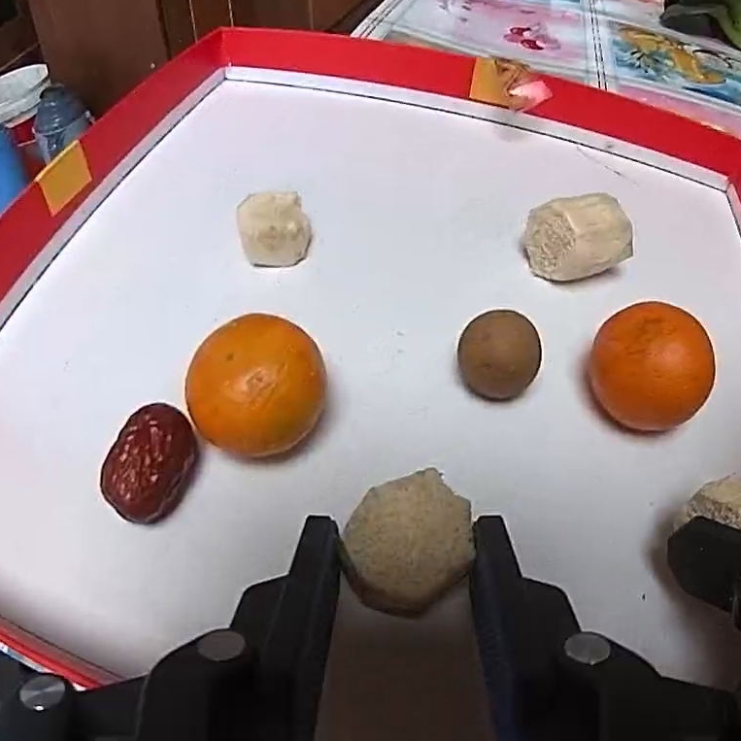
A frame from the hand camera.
- Would you mind estimating how wide the brown round fruit seen at (500, 345) is? Round it.
- Around 2 cm, I'd say.
